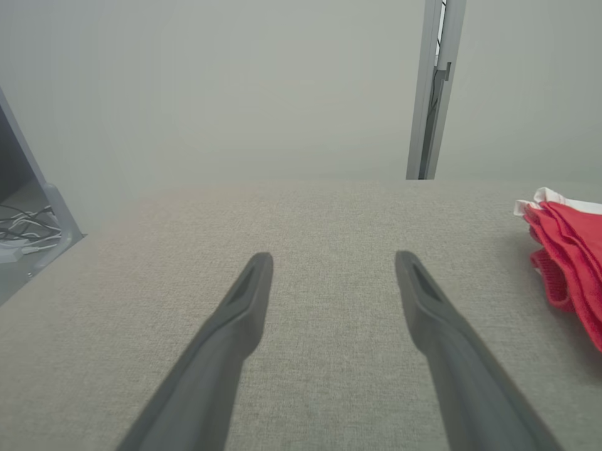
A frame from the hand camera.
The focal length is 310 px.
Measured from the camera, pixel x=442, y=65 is 571 millimeters away.
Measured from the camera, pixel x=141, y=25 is 612 millimeters away.
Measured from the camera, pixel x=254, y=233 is 334 millimeters away.
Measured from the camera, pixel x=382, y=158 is 679 millimeters away.
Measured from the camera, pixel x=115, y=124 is 754 millimeters away.
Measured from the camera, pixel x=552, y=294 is 206 millimeters away.
